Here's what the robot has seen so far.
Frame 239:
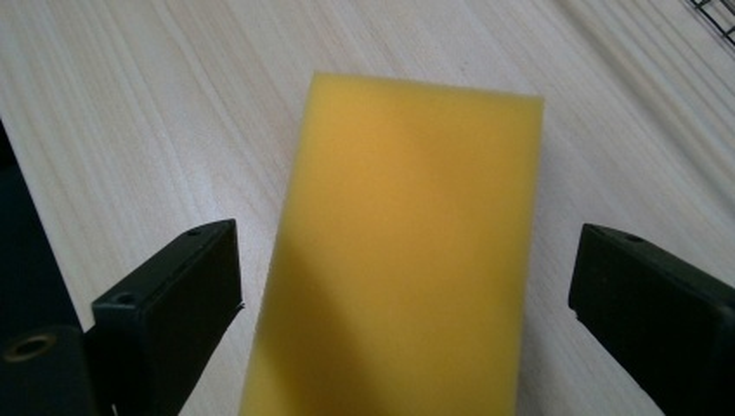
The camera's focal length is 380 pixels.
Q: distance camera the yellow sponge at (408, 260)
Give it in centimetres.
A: 10.5 centimeters
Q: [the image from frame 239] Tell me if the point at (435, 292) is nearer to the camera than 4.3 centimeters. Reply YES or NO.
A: NO
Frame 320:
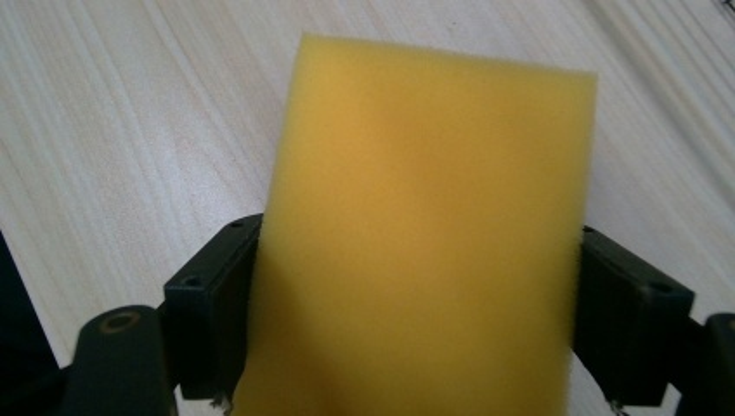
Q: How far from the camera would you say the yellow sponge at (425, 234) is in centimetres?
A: 7.3 centimeters
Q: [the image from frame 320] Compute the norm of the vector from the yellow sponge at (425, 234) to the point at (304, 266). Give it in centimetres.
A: 2.4 centimeters
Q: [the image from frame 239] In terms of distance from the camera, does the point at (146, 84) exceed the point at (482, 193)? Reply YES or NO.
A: YES
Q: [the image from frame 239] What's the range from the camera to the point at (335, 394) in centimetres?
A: 10.0 centimeters
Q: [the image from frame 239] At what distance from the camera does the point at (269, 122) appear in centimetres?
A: 14.9 centimeters
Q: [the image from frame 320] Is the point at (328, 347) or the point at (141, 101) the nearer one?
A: the point at (328, 347)
